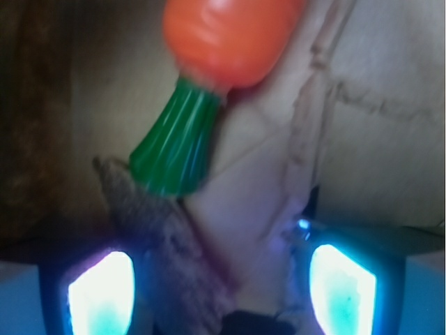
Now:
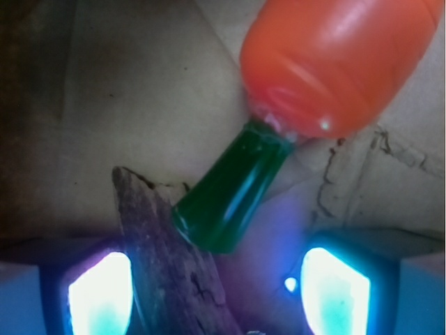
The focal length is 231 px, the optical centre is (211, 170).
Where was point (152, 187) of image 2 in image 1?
moved
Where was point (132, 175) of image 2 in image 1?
moved
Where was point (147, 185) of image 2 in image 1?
moved
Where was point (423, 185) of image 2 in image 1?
[386, 128]
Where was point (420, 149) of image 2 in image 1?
[377, 96]
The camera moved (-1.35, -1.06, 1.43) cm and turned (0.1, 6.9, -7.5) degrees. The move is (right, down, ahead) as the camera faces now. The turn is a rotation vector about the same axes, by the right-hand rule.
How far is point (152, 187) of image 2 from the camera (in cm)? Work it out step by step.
In image 1: it moved, so can't triangulate
Depth ≈ 7.0 cm
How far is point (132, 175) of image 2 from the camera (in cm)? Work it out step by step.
In image 1: it moved, so can't triangulate
Depth ≈ 7.1 cm
